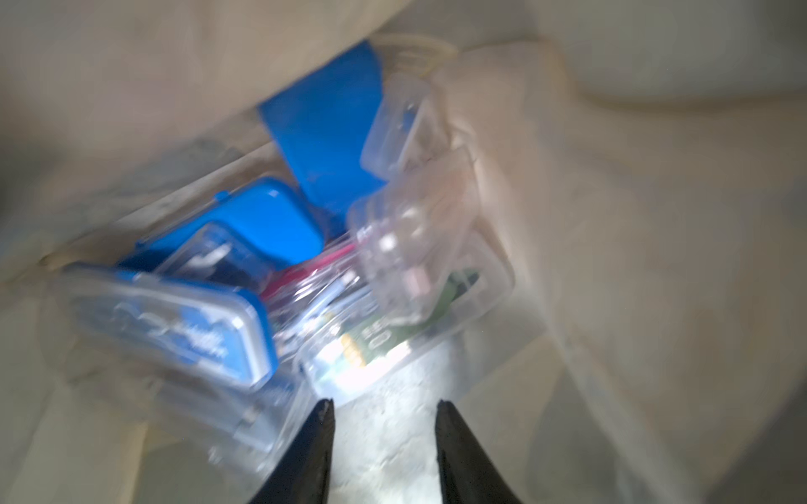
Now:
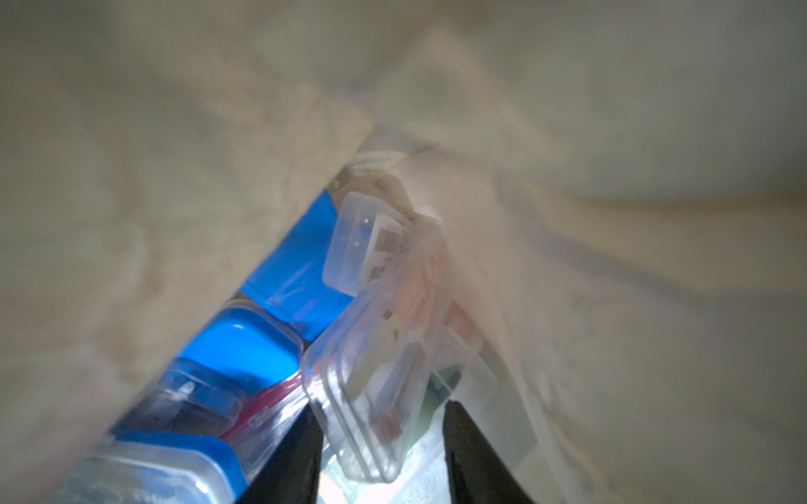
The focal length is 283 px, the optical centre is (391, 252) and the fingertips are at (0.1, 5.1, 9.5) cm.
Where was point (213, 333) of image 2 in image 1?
[250, 196]
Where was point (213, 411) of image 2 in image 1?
[246, 273]
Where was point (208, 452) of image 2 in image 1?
[243, 299]
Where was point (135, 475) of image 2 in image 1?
[178, 310]
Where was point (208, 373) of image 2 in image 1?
[241, 240]
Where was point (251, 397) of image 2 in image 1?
[279, 272]
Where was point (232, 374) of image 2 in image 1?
[263, 248]
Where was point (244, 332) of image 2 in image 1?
[279, 201]
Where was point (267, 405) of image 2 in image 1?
[294, 280]
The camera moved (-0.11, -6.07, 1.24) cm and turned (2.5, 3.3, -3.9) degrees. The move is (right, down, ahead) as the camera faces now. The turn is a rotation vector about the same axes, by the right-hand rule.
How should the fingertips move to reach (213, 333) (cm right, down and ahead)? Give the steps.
Match in image 1: (250, 196)
Lens distortion: small
Without the rotation = (250, 196) rotated by (-2.5, -3.3, 3.9) degrees = (234, 197)
Shift in y = 197 - 333 = -136 px
Pixels from centre = 197 - 252 = -55 px
Depth = (focal length * move down - pixels from centre * move ahead) / shift = (283 * (-6.07) - (-55) * 1.24) / (-136) = (-1717.81 - (-68.2)) / (-136) = -1649.61 / (-136) = 12.1 cm
Right of the camera ≈ -7.6 cm
Down from the camera ≈ 3.3 cm
From the fingertips = (right, down, depth) - fingertips = (-7.6, 3.3, 12.1) - (0.1, 5.1, 9.5) = (-7.7, -1.8, 2.6) cm
Would the fingertips close on that exact spot? no
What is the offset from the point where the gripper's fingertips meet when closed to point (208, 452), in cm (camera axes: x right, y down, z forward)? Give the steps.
Match in image 1: (243, 299)
Lens distortion: small
Without the rotation = (243, 299) rotated by (-2.5, -3.3, 3.9) degrees = (217, 302)
Shift in y = 302 - 452 = -150 px
Pixels from centre = 302 - 252 = 50 px
Depth = (focal length * move down - pixels from centre * move ahead) / shift = (283 * (-6.07) - 50 * 1.24) / (-150) = (-1717.81 - 62) / (-150) = -1779.81 / (-150) = 11.9 cm
Right of the camera ≈ -7.7 cm
Down from the camera ≈ 7.9 cm
From the fingertips = (right, down, depth) - fingertips = (-7.7, 7.9, 11.9) - (0.1, 5.1, 9.5) = (-7.8, 2.8, 2.4) cm
Would the fingertips close on that exact spot? no
